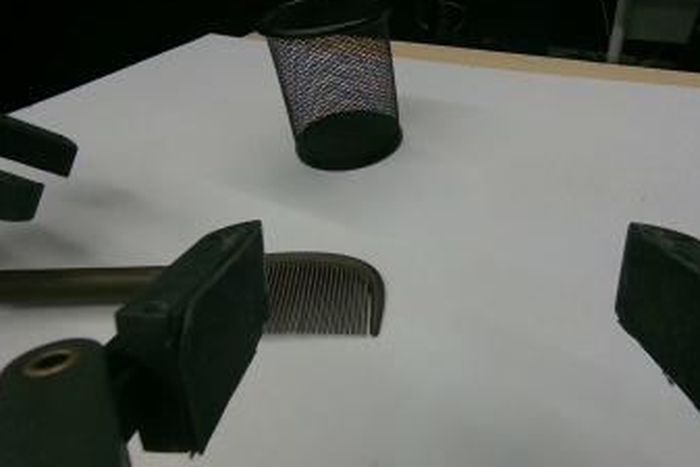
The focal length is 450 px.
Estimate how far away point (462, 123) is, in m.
0.359
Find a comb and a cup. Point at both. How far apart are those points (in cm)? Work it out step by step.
Comb: pixel (325, 285), depth ≈ 23.5 cm
Cup: pixel (325, 30), depth ≈ 25.8 cm
Gap in the image plane ≈ 14.3 cm
Depth gap = 25.8 - 23.5 = 2.3 cm
Distance = √(gap in the image plane² + depth gap²) = √(14.3² + 2.3²) = 14.5 cm
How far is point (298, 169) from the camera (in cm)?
33.1
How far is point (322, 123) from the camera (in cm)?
30.1
